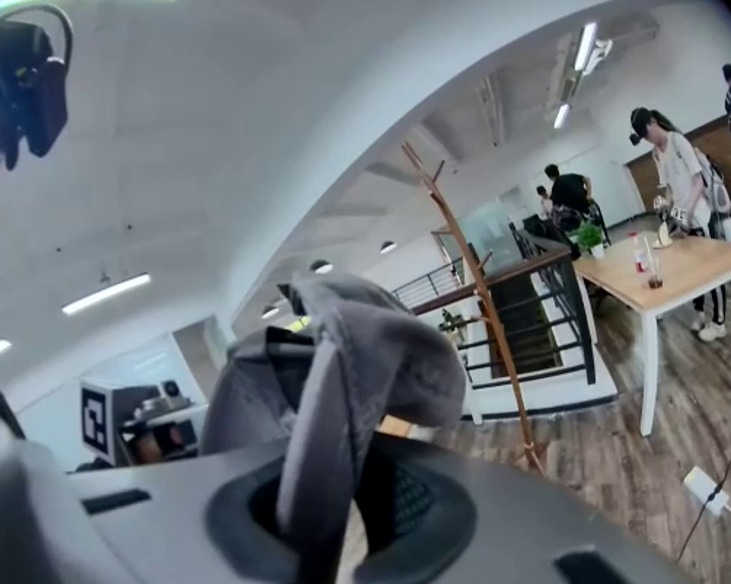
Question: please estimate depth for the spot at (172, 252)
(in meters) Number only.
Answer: 2.977

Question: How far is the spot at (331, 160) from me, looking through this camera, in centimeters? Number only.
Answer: 165.2

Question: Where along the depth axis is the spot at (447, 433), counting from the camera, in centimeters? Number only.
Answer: 140.4

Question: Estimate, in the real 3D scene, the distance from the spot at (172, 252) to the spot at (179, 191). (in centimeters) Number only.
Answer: 129.3

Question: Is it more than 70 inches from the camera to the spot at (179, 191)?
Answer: yes

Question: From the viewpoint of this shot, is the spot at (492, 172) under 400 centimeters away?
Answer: no

